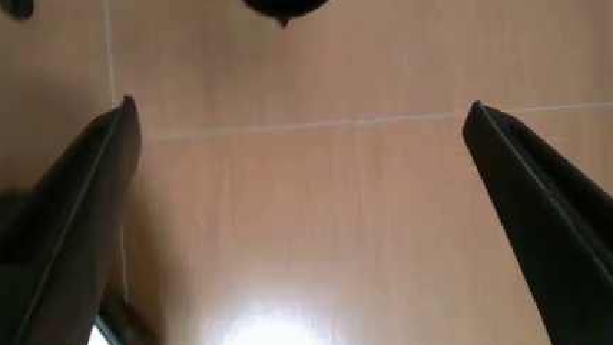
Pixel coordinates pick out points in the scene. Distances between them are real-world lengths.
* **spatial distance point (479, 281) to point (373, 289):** 17 cm
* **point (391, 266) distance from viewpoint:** 76 cm
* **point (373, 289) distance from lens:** 76 cm
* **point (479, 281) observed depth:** 77 cm
